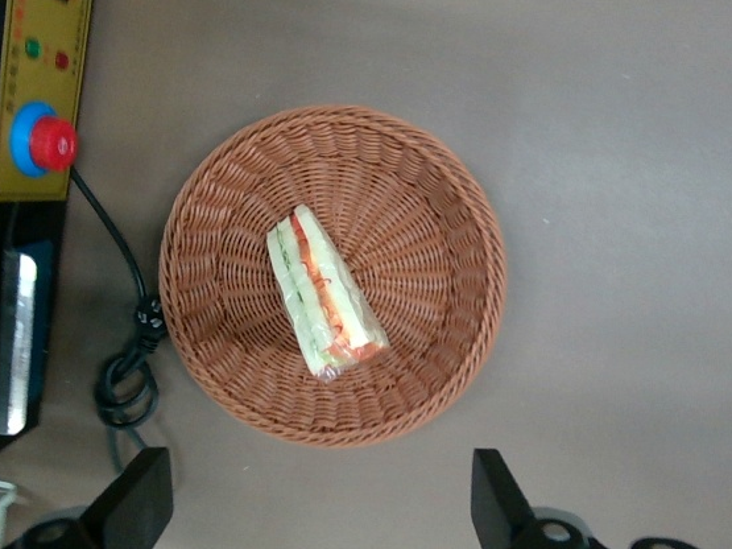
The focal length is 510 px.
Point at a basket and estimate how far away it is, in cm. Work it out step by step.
Position in the image: (441, 206)
Endpoints: (158, 276), (505, 276)
Apparent size = 505 - 158 = 347 px
True size ≈ 29.1 cm
Distance from the camera = focal length · true size / apparent size = 510 · 29.1 / 347 = 42.8 cm
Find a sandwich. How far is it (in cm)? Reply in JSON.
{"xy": [325, 293], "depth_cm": 39.0}
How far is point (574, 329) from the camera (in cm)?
49.2
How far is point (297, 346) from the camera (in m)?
0.482
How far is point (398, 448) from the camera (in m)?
0.518
